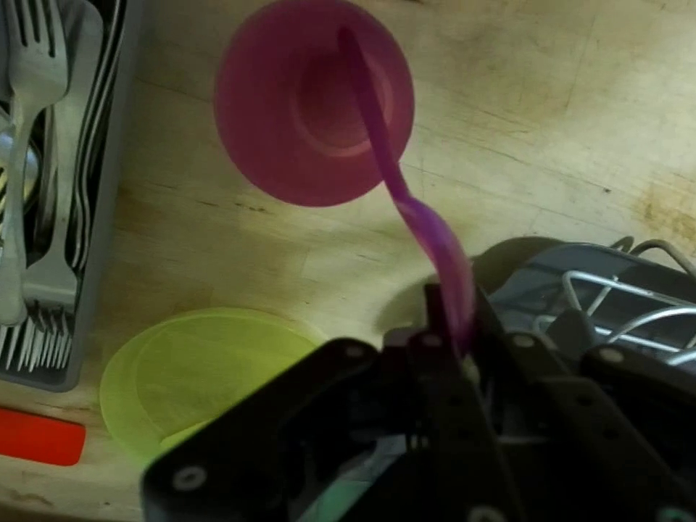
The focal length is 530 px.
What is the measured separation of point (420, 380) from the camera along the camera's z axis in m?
0.105

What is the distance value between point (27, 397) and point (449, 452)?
412 mm

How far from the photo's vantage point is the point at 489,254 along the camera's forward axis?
338 millimetres

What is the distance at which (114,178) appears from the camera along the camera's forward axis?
263mm

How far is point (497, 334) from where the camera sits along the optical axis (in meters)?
0.133

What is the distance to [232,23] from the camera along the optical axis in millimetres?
264

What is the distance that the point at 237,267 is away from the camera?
341mm

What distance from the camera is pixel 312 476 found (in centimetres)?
10.6

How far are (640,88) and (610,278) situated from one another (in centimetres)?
10.3

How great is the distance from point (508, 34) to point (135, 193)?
22.2cm

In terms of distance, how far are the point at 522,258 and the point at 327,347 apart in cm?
24.7

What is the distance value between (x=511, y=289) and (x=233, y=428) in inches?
10.01

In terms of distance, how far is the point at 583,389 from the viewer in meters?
0.100

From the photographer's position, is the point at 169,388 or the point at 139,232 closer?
the point at 139,232

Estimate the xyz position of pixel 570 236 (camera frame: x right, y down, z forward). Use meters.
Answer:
(0.139, -0.015, 0.332)

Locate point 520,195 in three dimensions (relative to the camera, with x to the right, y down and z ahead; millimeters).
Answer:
(102, -39, 316)

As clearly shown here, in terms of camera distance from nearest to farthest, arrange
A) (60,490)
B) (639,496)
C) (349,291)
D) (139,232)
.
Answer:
(639,496)
(139,232)
(349,291)
(60,490)

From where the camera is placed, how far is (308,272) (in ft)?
1.128

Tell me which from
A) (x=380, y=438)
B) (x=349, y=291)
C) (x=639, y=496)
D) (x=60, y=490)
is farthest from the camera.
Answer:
(x=60, y=490)

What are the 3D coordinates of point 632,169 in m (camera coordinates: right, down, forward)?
(0.165, -0.053, 0.308)

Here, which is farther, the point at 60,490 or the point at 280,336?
the point at 60,490

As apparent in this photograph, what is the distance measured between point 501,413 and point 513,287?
0.202 metres
